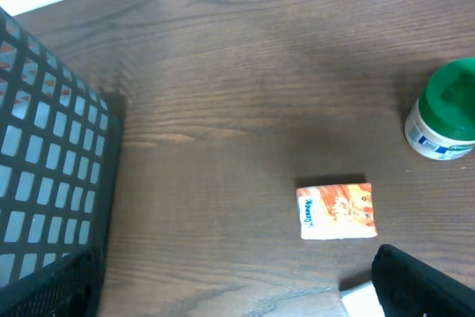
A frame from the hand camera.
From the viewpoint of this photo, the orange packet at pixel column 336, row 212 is 28.0 cm away.
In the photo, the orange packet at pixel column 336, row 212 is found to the right of the gripper.
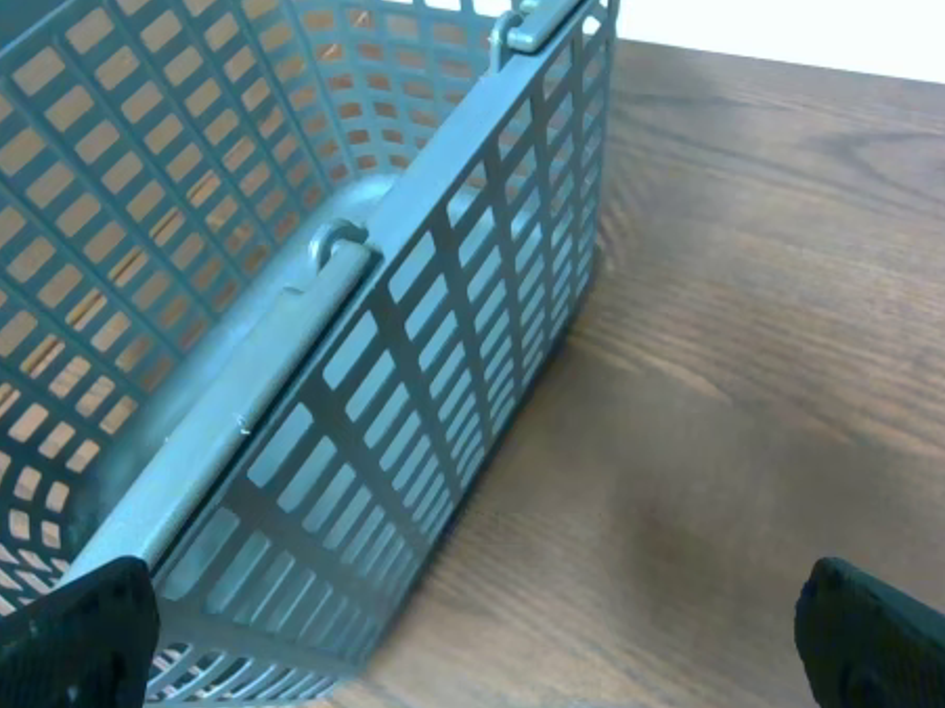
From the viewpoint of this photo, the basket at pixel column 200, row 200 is 45.4 cm away.
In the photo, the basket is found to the left of the gripper.
